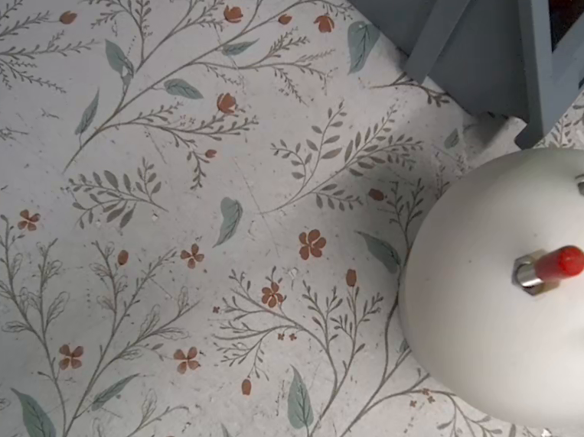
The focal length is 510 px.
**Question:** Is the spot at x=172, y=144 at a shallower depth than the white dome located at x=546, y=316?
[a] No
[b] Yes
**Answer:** [a] No

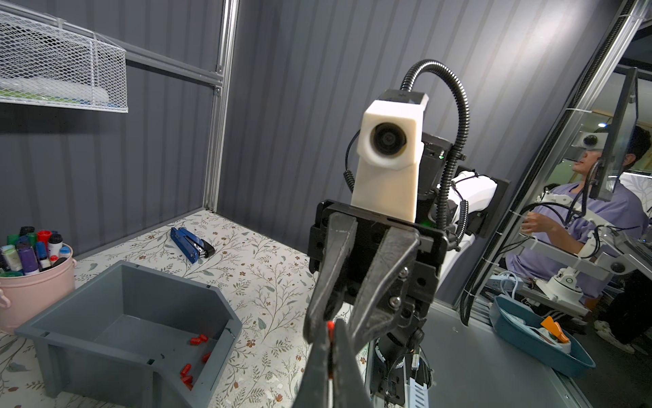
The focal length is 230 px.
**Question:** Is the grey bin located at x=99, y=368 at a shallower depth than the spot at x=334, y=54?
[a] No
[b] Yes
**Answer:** [b] Yes

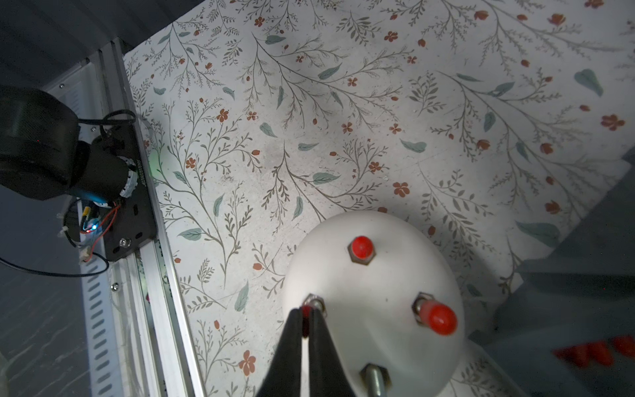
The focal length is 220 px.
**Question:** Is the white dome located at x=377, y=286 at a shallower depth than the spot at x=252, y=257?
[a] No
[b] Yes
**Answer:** [b] Yes

